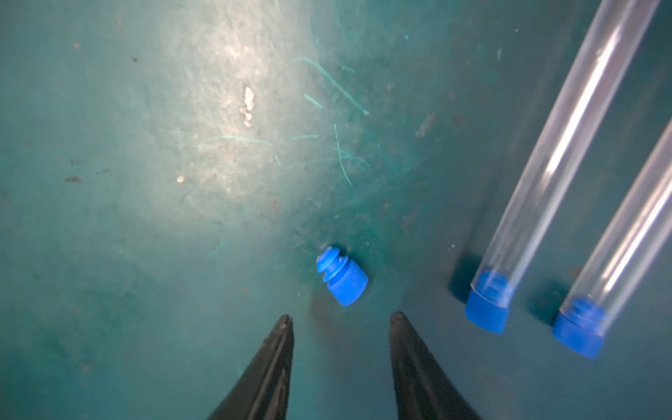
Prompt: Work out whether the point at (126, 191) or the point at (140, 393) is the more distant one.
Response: point at (140, 393)

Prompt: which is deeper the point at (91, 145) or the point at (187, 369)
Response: point at (187, 369)

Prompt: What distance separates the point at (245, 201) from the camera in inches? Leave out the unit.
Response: 4.0

